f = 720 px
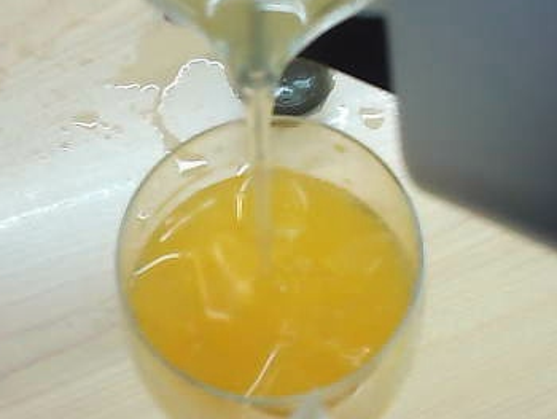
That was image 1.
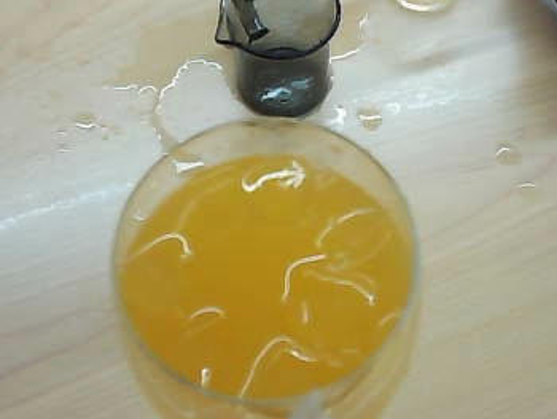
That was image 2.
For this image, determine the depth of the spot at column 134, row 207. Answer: 375 mm
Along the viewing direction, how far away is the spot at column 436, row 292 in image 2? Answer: 354 mm
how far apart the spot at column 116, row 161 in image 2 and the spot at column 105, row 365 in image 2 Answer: 107 mm
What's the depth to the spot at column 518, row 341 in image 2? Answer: 343 mm
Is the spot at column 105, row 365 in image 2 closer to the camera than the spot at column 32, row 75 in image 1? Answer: yes
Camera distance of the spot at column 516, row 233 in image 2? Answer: 366 mm
